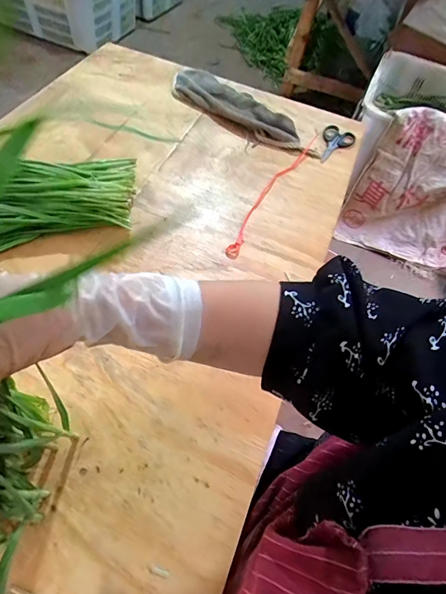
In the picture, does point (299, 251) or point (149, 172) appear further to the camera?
point (149, 172)

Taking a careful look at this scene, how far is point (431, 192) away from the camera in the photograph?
1.225 m

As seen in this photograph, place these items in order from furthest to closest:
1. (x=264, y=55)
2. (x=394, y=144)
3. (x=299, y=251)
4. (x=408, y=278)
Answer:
1. (x=264, y=55)
2. (x=408, y=278)
3. (x=394, y=144)
4. (x=299, y=251)

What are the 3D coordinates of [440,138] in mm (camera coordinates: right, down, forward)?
(671, -489, 1167)

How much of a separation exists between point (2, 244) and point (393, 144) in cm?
112.5

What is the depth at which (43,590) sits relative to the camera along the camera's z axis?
0.324 metres

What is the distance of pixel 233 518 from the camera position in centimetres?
36.9

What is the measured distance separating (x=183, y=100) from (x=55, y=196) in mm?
389

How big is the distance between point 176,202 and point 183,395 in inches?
12.55

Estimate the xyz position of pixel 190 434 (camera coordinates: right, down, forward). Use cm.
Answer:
(-3.4, 14.8, 40.7)

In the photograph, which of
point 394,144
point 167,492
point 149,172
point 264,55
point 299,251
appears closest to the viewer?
point 167,492

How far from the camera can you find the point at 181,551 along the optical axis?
0.349m

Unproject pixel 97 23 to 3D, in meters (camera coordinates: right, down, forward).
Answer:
(-0.586, -1.274, 1.764)

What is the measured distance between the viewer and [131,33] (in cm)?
211.5

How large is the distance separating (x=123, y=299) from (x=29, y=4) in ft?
7.321

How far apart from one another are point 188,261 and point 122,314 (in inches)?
13.07

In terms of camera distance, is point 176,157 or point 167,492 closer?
point 167,492

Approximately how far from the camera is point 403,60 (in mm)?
1518

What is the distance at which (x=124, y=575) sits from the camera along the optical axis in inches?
13.21

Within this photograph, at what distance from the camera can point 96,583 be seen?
1.085ft

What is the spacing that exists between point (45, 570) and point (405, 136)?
4.289ft

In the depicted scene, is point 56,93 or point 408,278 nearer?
point 56,93

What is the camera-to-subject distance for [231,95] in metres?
0.753
